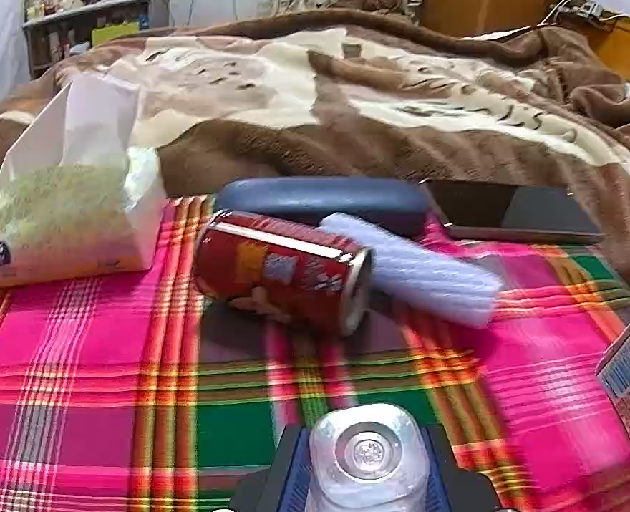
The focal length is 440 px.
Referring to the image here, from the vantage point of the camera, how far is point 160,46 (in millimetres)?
1260

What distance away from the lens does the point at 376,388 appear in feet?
0.654

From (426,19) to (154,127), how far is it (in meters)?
2.138

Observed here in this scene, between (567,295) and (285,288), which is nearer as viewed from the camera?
(285,288)

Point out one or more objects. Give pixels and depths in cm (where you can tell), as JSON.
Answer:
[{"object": "brown blanket", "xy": [372, 106]}, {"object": "dark blue case", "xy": [318, 199], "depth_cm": 29.1}, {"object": "tissue pack", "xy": [67, 210], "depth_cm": 24.0}, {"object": "clear plastic cup", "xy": [364, 494]}, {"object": "plaid cloth", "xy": [50, 393], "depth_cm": 18.8}, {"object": "white foam sleeve", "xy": [414, 275], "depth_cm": 23.1}]

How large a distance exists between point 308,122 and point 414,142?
5.09 inches

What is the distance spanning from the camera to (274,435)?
0.178 m

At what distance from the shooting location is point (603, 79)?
1.035 metres

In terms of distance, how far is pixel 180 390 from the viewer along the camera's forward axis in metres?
0.196

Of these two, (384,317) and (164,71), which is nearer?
(384,317)

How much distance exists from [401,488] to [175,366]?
140 millimetres

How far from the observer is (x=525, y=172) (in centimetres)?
54.6

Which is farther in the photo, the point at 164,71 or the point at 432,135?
the point at 164,71

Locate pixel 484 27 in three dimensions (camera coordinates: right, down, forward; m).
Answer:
(0.690, -1.026, 1.637)

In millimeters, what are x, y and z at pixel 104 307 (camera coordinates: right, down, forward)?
(-126, 26, 240)

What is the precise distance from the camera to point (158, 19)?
1.944m

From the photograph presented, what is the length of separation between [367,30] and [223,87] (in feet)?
2.485

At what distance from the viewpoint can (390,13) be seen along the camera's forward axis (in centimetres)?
215.6
